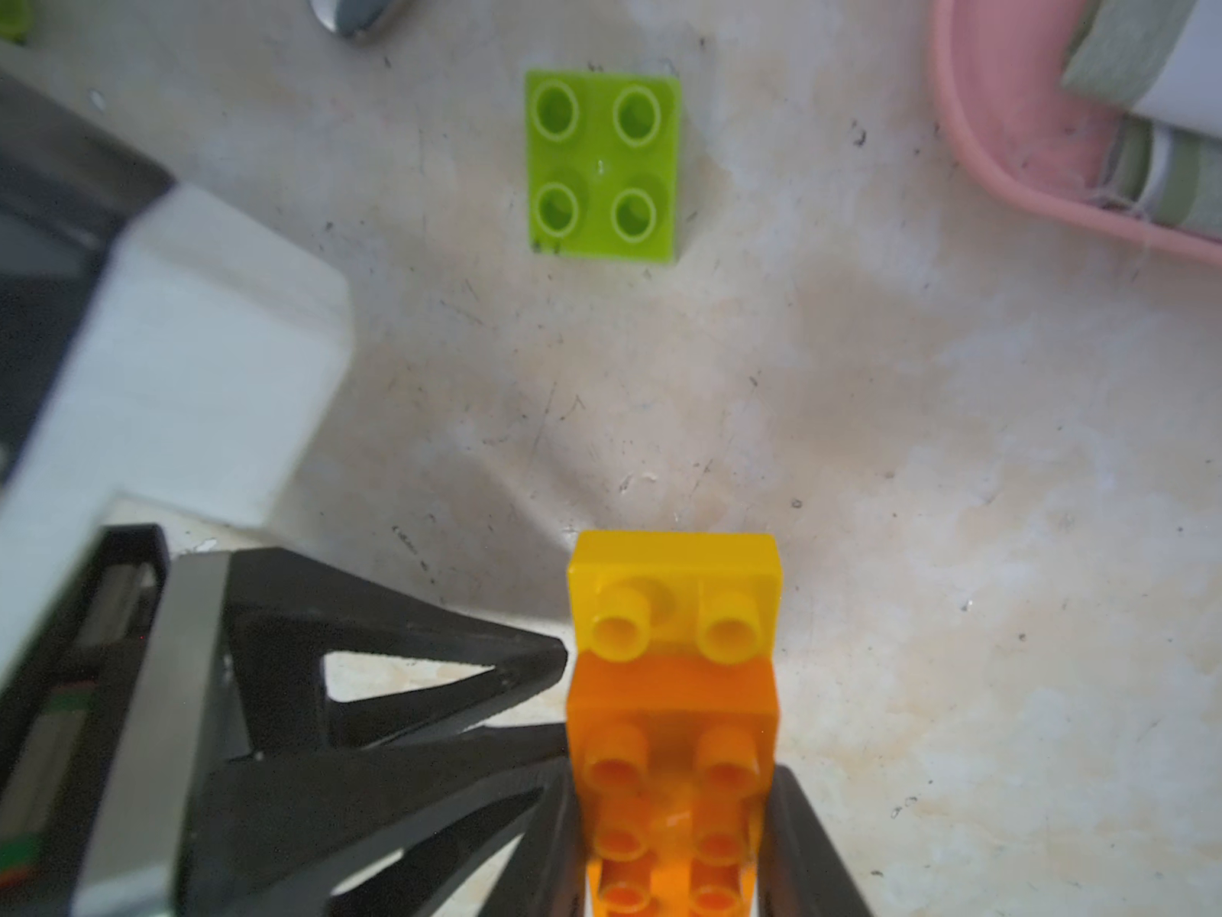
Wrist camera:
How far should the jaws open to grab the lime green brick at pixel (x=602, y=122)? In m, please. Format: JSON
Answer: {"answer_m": 0.031}
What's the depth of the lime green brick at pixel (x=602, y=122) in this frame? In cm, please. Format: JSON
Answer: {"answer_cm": 10.6}
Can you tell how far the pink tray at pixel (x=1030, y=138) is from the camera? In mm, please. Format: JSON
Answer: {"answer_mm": 109}
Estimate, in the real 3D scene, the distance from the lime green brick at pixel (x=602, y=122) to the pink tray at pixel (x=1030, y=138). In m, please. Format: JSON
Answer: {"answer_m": 0.090}
